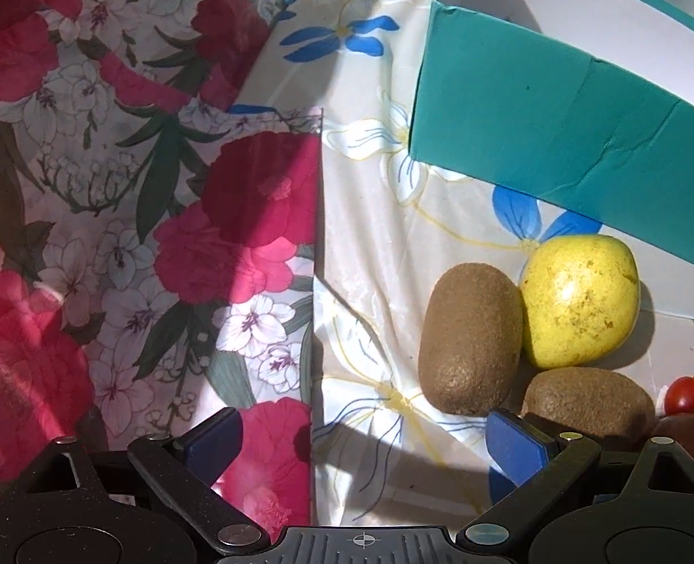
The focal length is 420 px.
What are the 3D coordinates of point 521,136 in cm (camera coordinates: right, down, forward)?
(9.4, -8.1, 20.7)

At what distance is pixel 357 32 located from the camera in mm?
326

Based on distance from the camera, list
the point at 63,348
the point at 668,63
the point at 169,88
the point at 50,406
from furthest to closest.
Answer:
the point at 668,63, the point at 169,88, the point at 63,348, the point at 50,406

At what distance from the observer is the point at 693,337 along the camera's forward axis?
20.2 centimetres

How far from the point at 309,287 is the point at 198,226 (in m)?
0.08

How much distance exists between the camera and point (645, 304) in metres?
0.21

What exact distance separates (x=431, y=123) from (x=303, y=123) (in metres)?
0.09

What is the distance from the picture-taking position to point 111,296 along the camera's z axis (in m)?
0.21

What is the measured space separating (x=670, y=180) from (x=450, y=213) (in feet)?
0.45

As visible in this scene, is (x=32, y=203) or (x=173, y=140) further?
(x=173, y=140)

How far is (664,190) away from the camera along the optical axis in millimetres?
189

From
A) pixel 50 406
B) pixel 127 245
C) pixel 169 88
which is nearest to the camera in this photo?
pixel 50 406

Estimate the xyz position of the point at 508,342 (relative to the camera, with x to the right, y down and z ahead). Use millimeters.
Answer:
(66, 24, 163)

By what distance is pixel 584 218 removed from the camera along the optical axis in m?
0.24

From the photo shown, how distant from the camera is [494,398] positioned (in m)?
0.16

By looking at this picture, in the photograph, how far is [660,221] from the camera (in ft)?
0.69

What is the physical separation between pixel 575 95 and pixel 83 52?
0.27 meters

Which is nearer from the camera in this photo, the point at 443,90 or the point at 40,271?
the point at 40,271

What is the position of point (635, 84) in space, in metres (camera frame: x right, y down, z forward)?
(0.133, -0.096, 0.147)

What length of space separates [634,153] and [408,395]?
6.94 inches

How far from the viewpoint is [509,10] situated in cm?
30.9

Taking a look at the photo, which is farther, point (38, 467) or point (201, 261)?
point (201, 261)

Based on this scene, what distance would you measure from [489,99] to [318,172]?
0.11 meters
